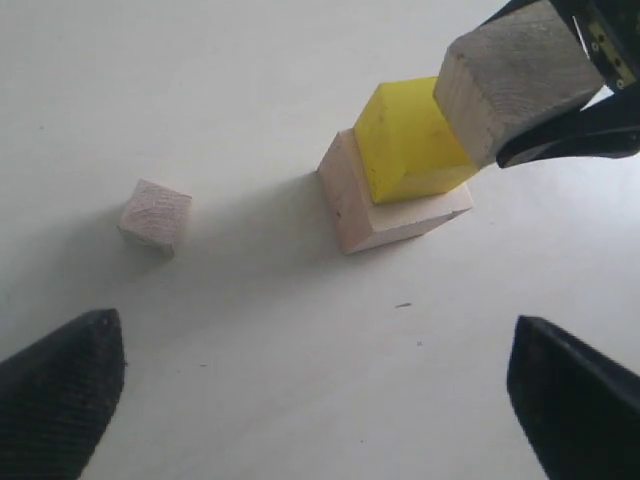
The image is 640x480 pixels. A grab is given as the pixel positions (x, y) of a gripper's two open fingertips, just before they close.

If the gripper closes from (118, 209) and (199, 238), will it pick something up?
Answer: Yes

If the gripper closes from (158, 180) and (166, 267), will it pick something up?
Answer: Yes

